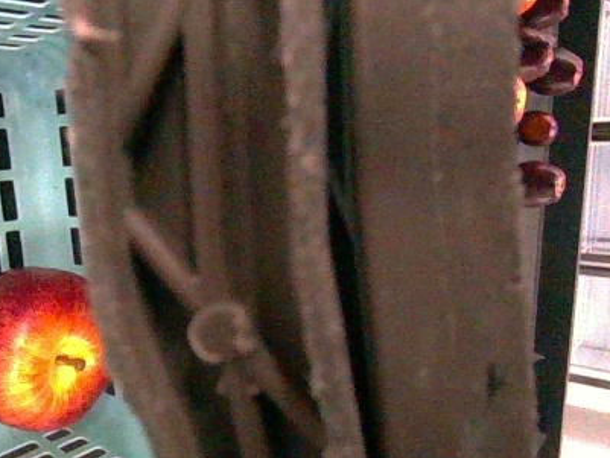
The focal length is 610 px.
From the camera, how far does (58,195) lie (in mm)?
328

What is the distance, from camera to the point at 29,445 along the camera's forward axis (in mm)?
315

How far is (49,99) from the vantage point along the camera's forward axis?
31.8cm

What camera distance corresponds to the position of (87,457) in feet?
1.015

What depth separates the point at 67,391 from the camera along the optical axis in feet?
0.914

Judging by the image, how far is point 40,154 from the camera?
32.4 centimetres

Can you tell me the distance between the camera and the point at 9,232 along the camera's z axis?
318mm

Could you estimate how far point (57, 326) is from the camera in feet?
0.898

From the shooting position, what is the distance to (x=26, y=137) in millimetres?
320
